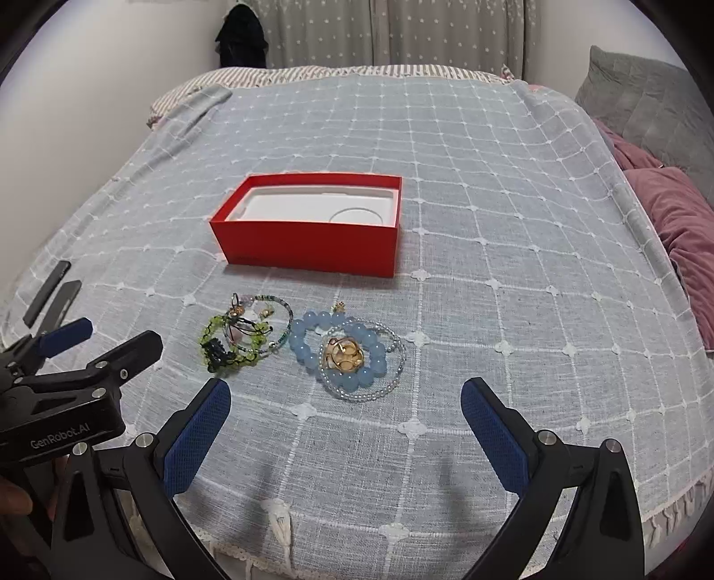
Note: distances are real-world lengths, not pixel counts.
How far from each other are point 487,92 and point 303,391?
0.91 metres

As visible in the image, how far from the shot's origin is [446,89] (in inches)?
23.68

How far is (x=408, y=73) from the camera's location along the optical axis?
66.6 centimetres

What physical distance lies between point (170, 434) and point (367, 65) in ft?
3.68

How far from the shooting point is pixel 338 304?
0.23 metres

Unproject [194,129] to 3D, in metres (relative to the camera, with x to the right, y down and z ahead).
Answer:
(-0.509, -0.563, 0.663)

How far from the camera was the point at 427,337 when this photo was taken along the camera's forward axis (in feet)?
0.67

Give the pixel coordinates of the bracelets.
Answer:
[312,343]

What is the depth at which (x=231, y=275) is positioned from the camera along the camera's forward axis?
263 millimetres

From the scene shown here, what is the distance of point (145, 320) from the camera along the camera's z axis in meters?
0.23

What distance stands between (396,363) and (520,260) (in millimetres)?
189

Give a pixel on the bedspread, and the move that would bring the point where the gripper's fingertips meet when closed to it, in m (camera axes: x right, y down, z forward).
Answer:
(490,267), offset (0.142, -0.070, 0.121)

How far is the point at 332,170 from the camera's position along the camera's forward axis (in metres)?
0.41

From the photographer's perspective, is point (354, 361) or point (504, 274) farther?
point (504, 274)

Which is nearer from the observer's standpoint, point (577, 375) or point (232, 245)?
point (577, 375)

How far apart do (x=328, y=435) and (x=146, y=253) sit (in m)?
0.34

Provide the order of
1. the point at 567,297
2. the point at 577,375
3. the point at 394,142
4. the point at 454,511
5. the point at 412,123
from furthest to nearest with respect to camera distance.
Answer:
the point at 412,123, the point at 394,142, the point at 567,297, the point at 577,375, the point at 454,511

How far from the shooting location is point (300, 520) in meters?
0.12

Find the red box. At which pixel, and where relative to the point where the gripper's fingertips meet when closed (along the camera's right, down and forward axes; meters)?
[307, 245], offset (-0.038, -0.086, 0.110)

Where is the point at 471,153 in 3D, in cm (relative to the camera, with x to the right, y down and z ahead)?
(25.7, -31.1, 47.4)
